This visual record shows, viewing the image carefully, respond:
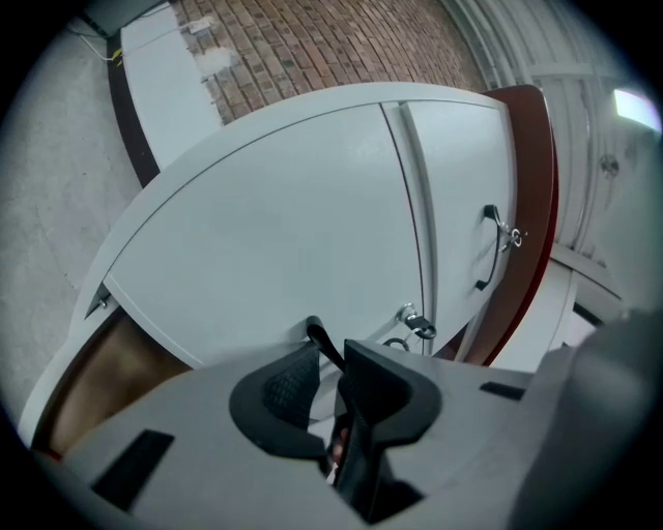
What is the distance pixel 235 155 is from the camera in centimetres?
5.1

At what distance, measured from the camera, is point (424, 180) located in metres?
0.08

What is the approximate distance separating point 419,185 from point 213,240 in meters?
0.12

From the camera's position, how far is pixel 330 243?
0.08 meters

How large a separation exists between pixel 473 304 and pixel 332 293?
9.83 inches

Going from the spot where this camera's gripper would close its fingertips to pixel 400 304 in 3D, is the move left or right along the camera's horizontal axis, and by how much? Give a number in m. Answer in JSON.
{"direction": "right", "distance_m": 0.050}

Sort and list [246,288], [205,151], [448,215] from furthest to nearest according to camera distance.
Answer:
1. [448,215]
2. [246,288]
3. [205,151]

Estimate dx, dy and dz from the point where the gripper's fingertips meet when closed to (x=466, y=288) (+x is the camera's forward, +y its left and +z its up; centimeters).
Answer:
(4.3, -15.7, 2.4)

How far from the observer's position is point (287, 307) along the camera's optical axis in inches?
3.41

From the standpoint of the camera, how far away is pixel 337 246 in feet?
0.27

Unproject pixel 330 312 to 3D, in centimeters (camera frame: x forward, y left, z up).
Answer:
(9.8, -0.1, -3.1)

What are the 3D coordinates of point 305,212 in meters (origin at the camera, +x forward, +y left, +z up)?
(0.070, 0.012, 0.024)

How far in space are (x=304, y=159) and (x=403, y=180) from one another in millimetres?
57

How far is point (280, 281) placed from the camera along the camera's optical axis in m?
0.08

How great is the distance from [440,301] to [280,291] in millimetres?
153

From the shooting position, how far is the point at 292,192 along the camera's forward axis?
0.07 metres

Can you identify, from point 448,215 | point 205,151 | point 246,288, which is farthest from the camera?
point 448,215

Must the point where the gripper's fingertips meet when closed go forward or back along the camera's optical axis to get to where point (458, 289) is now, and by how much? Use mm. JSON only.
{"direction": "forward", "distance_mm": 34}

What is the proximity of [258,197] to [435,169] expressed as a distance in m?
0.10

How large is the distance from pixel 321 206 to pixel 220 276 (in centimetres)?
6.0

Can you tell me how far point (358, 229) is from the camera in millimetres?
82

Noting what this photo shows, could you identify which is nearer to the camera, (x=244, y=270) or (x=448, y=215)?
(x=244, y=270)

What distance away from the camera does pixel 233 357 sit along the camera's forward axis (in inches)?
3.45

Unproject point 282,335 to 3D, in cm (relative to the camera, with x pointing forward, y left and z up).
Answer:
(9.3, 3.1, -4.7)

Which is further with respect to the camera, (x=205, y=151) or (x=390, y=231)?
(x=390, y=231)

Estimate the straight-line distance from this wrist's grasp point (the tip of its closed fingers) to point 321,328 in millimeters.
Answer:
17

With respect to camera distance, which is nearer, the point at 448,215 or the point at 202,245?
the point at 202,245
